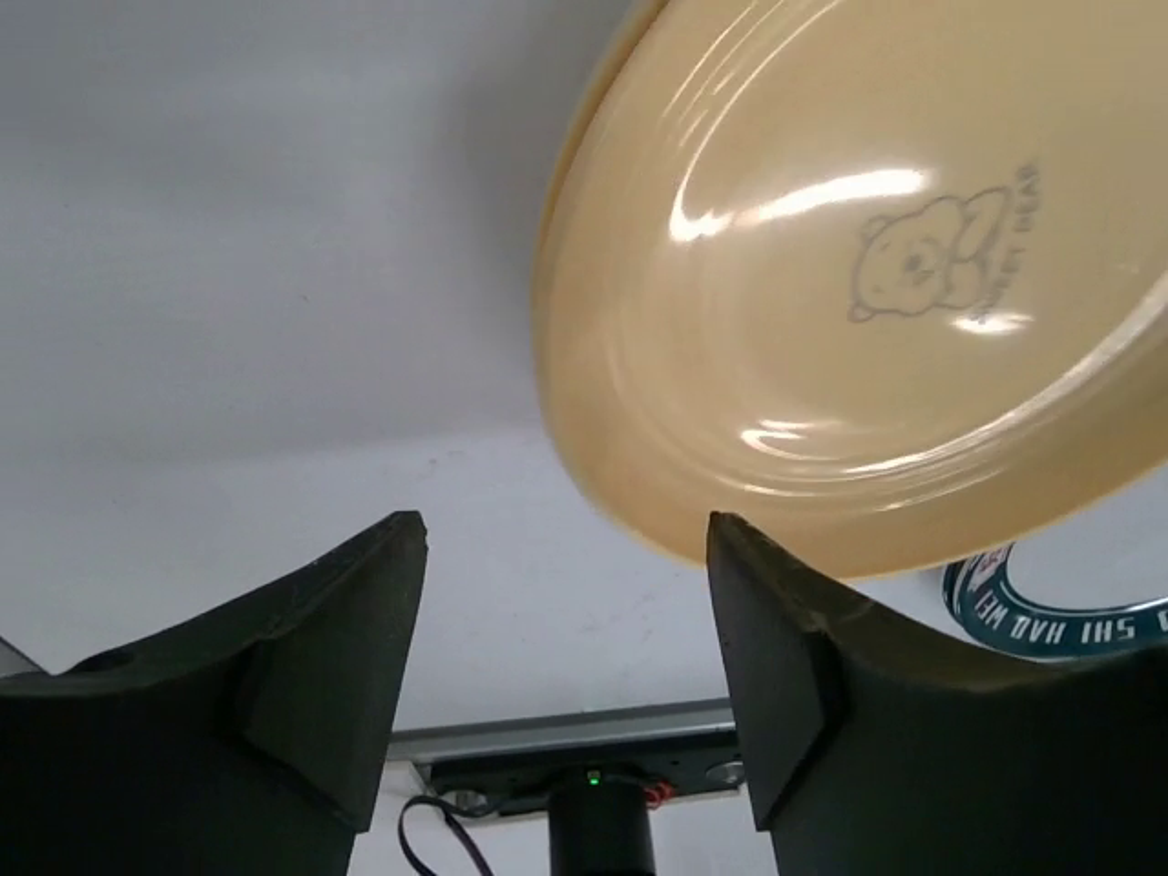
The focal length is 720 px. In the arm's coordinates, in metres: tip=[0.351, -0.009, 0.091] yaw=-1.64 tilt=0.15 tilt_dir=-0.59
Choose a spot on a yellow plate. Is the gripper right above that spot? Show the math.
Yellow plate: at (849, 300)
Going straight down, the gripper lands at: (553, 410)
Error right in the image ≈ 0.081 m
Error up in the image ≈ 0.012 m
Image right, in the arm's axes = (cos(yaw), sin(yaw)) = (cos(-1.64), sin(-1.64)) = (-0.069, -0.998)
Image up, in the arm's axes = (-sin(yaw), cos(yaw)) = (0.998, -0.069)
Move = error right * image right + error up * image up = 0.081 * (-0.069, -0.998) + 0.012 * (0.998, -0.069) = (0.006, -0.082) m
Target = tip + move = (0.351, -0.009) + (0.006, -0.082) = (0.357, -0.091) m
Length of the move = sqrt(0.006^2 + (-0.082)^2) = 0.082 m
Lined up (within 0.02 m)? 0.082 >= 0.02, so no
